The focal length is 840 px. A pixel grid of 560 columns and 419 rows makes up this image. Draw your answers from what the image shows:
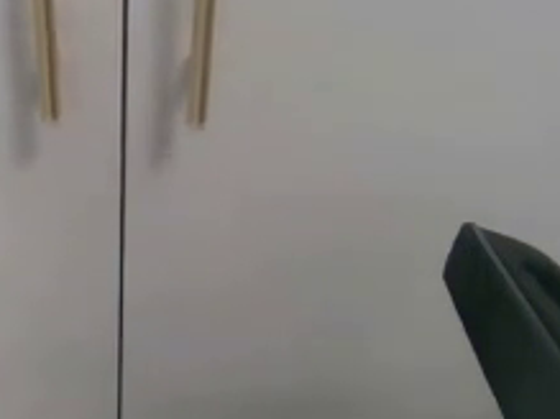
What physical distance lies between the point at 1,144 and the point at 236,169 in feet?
0.446

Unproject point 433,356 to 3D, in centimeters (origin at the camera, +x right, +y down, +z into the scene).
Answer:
(10.6, 10.5, 62.7)

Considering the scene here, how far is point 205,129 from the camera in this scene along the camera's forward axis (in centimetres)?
47.7

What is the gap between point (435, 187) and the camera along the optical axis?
52.9 cm

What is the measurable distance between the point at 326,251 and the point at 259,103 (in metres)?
0.120

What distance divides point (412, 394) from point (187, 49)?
0.336m

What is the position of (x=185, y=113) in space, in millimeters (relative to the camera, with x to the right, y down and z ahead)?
(-53, -53, 469)

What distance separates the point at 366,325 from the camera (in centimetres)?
59.6

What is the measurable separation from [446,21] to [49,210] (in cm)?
23.8

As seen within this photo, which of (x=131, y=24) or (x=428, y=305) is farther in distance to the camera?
(x=428, y=305)

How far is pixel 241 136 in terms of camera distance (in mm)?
485

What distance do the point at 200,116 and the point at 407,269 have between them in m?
0.185

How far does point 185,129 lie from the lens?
1.559 feet

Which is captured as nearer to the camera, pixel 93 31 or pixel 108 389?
pixel 93 31

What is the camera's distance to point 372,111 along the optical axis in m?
0.488

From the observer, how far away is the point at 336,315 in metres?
0.587

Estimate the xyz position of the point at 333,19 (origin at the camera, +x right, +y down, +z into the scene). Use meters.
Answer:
(0.024, -0.095, 0.449)

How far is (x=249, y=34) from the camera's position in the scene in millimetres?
446

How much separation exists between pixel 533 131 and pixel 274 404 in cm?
26.6

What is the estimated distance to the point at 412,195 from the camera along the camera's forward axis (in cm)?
52.9
